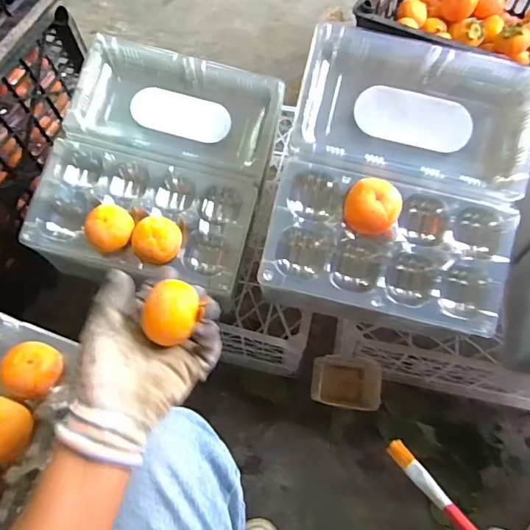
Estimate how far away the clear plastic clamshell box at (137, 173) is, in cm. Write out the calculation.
Opposite edges: (160, 49), (98, 279)
Physical size ≈ 30.7 cm
Size in the image = √((160 − 98)² + (279 − 49)²) = 238 px
Focal length ≈ 440 px
Distance from the camera = focal length × physical size / size in the image = 440 × 30.7 / 238 = 56.8 cm
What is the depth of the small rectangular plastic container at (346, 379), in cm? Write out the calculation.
Opposite edges: (311, 383), (381, 383)
Physical size ≈ 10.9 cm
Size in the image = 381 − 311 = 70 px
Distance from the camera = focal length × physical size / size in the image = 440 × 10.9 / 70 = 68.5 cm
